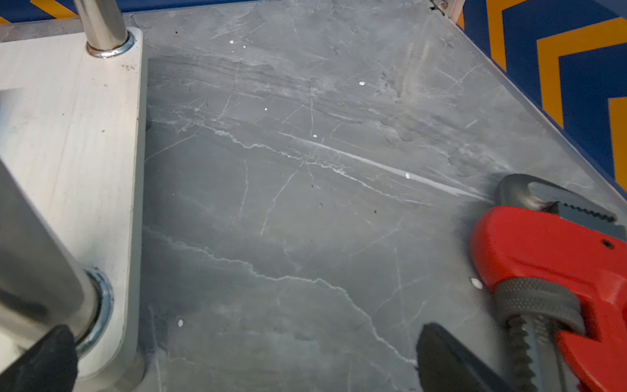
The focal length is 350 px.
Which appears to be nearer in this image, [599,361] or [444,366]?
[444,366]

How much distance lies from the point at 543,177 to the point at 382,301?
142 millimetres

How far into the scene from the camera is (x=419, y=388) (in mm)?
181

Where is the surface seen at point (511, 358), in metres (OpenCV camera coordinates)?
(0.088, 0.068, 0.192)

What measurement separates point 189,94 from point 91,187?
0.154 m

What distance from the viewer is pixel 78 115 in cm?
15.9

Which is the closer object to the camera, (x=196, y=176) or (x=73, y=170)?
(x=73, y=170)

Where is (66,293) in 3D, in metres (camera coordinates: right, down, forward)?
(-0.072, 0.027, 0.094)

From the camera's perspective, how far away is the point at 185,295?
185mm

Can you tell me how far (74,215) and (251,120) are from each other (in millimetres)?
154

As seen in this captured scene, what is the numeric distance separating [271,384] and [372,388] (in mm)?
46

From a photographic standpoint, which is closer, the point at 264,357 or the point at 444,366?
the point at 444,366

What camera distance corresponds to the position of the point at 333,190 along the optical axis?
23.4 centimetres

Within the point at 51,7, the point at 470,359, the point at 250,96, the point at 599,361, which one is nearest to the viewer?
the point at 470,359

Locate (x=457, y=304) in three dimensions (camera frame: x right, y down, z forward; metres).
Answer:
(0.071, 0.050, 0.204)

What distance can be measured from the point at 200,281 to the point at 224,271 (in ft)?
0.046

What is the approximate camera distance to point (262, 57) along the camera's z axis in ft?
1.011

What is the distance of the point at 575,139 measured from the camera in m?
0.352

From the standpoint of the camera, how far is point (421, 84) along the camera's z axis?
306mm

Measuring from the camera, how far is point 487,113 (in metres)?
0.291

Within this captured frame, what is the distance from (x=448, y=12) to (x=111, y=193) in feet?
1.515

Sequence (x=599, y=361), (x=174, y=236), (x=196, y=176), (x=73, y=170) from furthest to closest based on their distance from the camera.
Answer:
(x=196, y=176) → (x=174, y=236) → (x=599, y=361) → (x=73, y=170)

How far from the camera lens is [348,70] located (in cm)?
30.8
